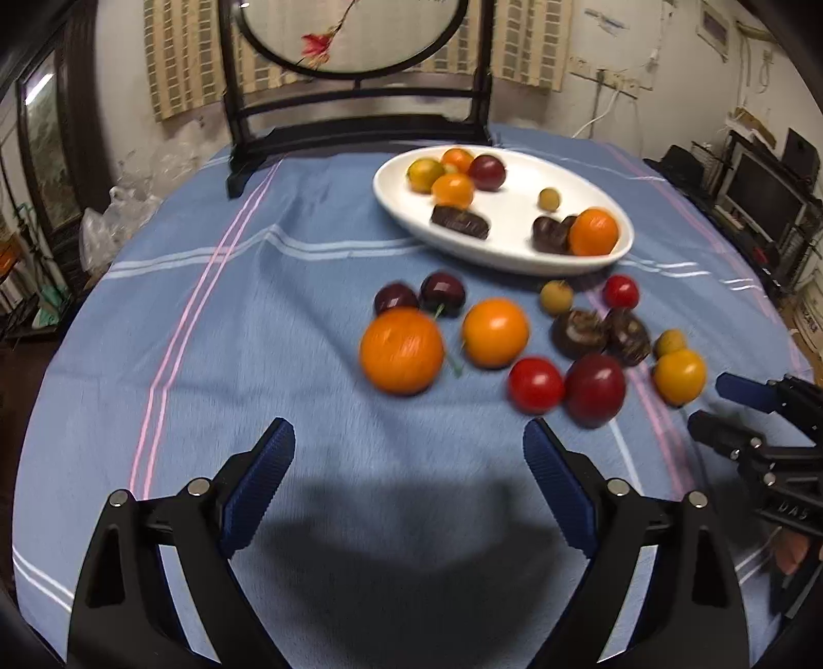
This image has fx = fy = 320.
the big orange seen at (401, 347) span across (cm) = 4
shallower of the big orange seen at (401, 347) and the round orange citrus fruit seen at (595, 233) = big orange
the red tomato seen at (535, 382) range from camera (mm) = 147
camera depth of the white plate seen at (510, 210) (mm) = 290
